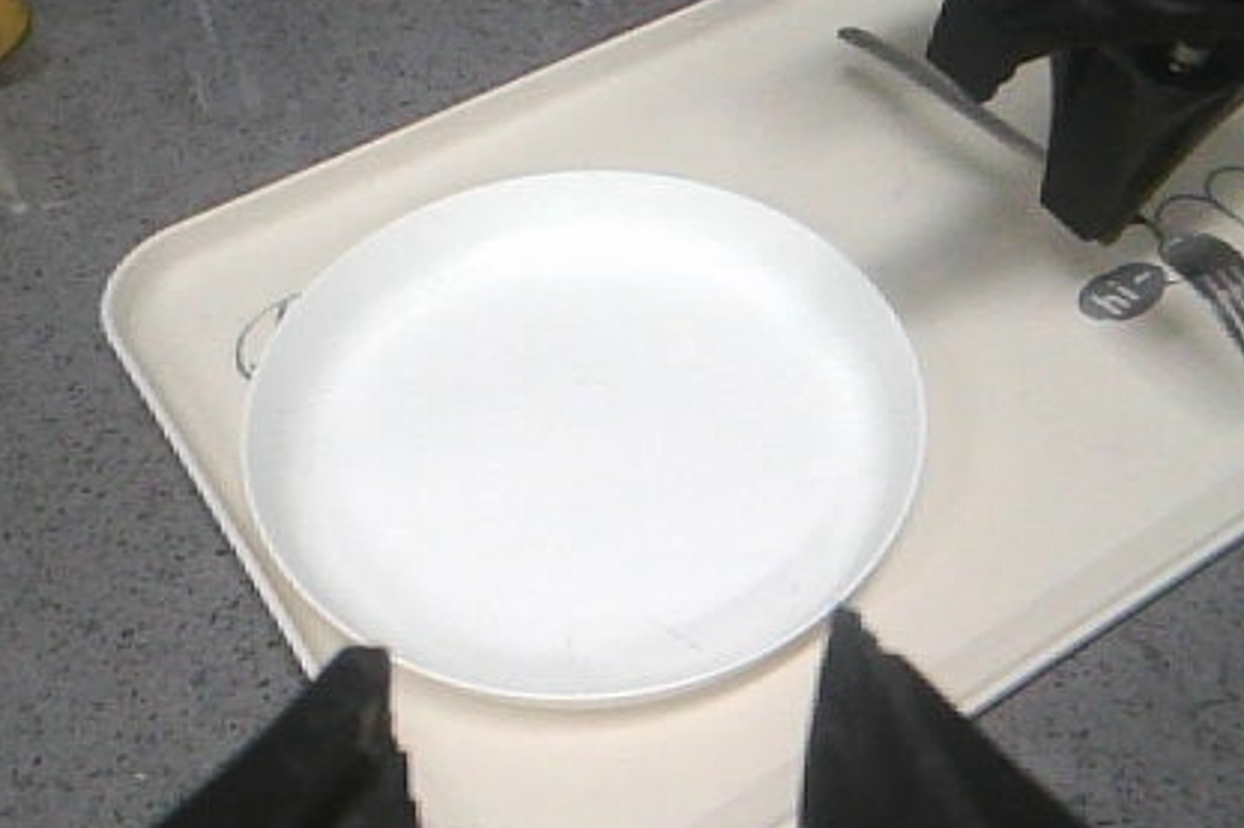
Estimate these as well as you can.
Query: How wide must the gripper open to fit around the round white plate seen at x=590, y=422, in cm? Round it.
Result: Somewhere near 18 centimeters.
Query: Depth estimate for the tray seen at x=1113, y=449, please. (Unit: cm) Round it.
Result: Depth: 40 centimeters.
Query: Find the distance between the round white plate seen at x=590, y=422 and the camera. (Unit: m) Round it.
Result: About 0.41 meters from the camera.
